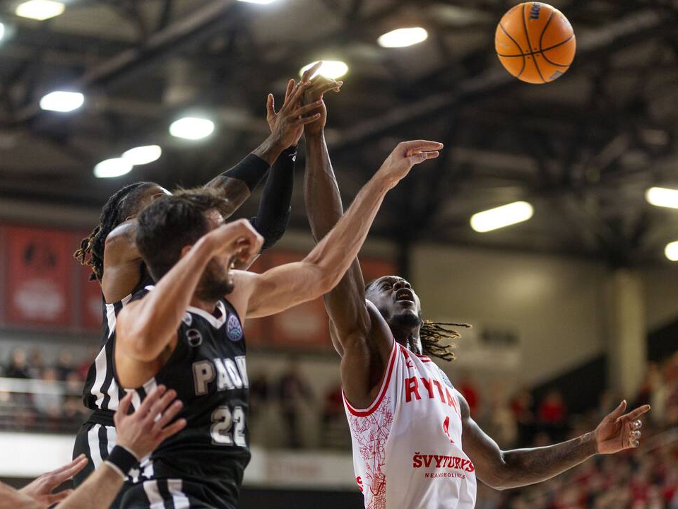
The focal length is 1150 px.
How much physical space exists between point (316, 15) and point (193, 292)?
15381mm

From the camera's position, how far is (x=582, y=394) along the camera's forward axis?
27889mm

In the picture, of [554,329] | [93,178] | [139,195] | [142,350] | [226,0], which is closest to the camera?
[142,350]

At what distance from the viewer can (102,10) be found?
18.5 metres

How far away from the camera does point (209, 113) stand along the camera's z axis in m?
18.6

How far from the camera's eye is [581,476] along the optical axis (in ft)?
64.4

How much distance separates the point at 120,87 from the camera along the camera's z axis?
2090cm

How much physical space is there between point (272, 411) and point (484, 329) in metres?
6.27

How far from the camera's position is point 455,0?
17.1 meters

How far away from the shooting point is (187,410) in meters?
3.95

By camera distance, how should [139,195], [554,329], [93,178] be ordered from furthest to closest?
[554,329] > [93,178] > [139,195]

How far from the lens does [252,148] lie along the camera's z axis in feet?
75.2

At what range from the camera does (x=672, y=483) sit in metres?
16.6

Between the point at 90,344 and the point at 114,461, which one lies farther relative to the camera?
the point at 90,344

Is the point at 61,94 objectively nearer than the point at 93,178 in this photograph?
Yes

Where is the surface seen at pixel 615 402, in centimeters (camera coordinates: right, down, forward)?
(594, 318, 2473)

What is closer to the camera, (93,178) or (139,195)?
(139,195)

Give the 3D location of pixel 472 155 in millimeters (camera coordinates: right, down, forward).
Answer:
(2835, -2113, 24499)

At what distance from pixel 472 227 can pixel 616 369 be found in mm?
5129

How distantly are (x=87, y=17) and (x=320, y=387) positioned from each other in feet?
32.1

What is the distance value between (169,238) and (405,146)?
4.51ft

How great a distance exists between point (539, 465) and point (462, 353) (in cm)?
2077

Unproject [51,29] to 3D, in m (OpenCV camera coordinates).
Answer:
(-4.76, -3.72, 18.99)
